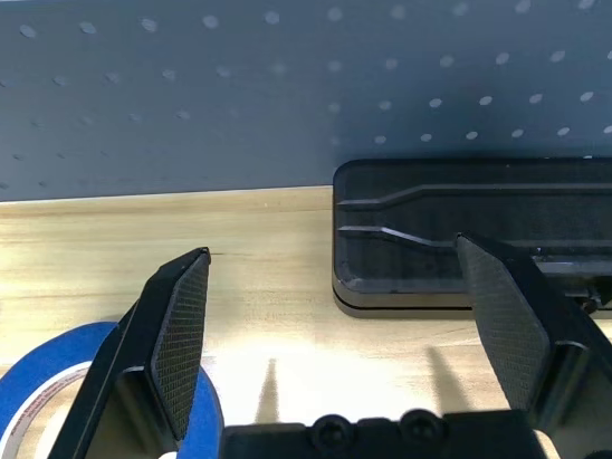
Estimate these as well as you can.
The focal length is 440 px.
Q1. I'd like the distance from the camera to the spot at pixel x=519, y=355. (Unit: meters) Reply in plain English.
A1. The spot at pixel x=519, y=355 is at a depth of 0.092m.

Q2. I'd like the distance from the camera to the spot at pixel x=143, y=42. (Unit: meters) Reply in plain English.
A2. The spot at pixel x=143, y=42 is at a depth of 0.193m.

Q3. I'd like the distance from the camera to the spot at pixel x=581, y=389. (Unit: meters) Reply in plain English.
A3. The spot at pixel x=581, y=389 is at a depth of 0.079m.

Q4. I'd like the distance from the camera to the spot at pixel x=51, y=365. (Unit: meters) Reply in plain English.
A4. The spot at pixel x=51, y=365 is at a depth of 0.212m.

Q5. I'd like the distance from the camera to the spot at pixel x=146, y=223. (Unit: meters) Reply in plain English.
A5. The spot at pixel x=146, y=223 is at a depth of 0.261m.

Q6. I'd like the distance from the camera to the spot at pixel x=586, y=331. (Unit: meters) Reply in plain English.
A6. The spot at pixel x=586, y=331 is at a depth of 0.082m.

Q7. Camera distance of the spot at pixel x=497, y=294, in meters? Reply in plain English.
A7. The estimated depth of the spot at pixel x=497, y=294 from the camera is 0.105m.

